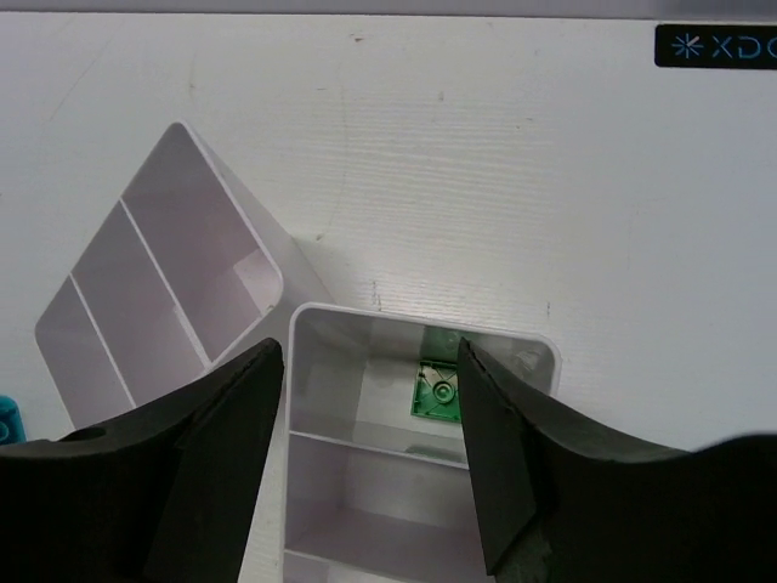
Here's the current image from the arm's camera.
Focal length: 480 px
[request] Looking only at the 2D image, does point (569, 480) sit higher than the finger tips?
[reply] No.
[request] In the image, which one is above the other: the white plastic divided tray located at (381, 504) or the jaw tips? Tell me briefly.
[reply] The jaw tips appear above the white plastic divided tray located at (381, 504) in the image.
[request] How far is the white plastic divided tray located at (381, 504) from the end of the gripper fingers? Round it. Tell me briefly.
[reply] 0.16 m from the fingertips.
